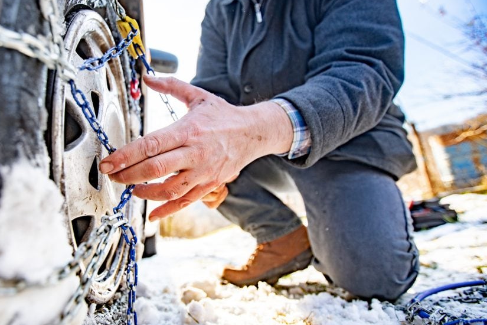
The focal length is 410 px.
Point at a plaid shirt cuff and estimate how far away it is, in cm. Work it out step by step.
Position in the image: (298, 130)
Endpoints: (286, 99), (303, 155)
Size in pixels = √((303 - 286)² + (155 - 99)²) = 59 px
Actual size ≈ 10.2 cm
Depth = focal length · actual size / size in pixels = 410 · 10.2 / 59 = 70.9 cm
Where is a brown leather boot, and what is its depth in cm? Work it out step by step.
Position in the image: (273, 260)
Endpoints: (229, 281), (309, 243)
Size in pixels = √((309 - 229)² + (281 - 243)²) = 89 px
Actual size ≈ 21.1 cm
Depth = focal length · actual size / size in pixels = 410 · 21.1 / 89 = 97.2 cm
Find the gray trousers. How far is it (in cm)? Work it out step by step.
Position in the image: (335, 220)
Endpoints: (239, 176), (418, 263)
Size in pixels = √((418 - 239)² + (263 - 176)²) = 199 px
Actual size ≈ 43.5 cm
Depth = focal length · actual size / size in pixels = 410 · 43.5 / 199 = 89.6 cm
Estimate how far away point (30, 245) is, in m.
0.365
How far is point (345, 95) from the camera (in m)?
0.728
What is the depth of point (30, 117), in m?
0.386
